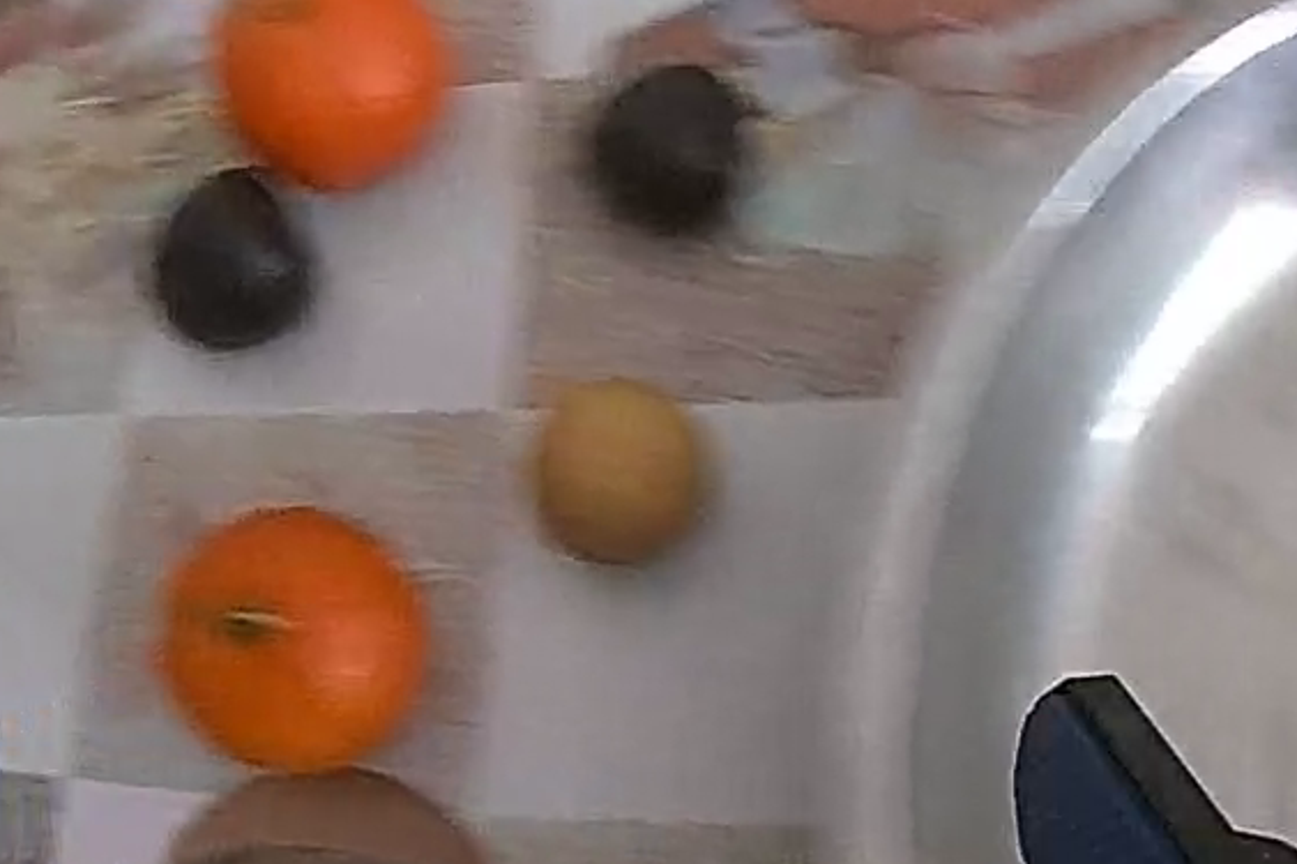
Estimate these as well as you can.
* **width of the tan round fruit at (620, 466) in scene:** 2.4 centimetres
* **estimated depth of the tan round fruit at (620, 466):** 18.6 centimetres
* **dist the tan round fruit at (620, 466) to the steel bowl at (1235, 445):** 9.0 centimetres
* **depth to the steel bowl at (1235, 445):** 18.3 centimetres
